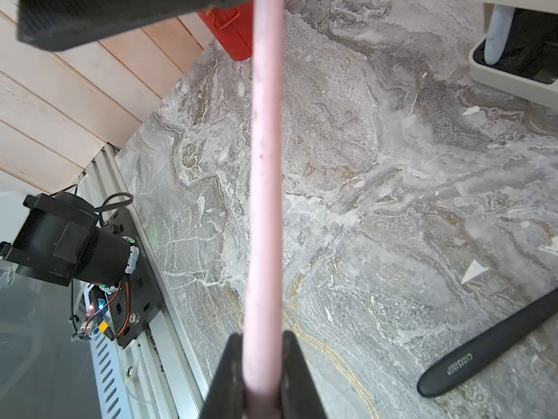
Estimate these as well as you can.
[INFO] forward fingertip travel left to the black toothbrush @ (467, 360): 66mm
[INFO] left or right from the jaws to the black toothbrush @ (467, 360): right
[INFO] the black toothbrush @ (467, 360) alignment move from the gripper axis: right 128mm, down 100mm
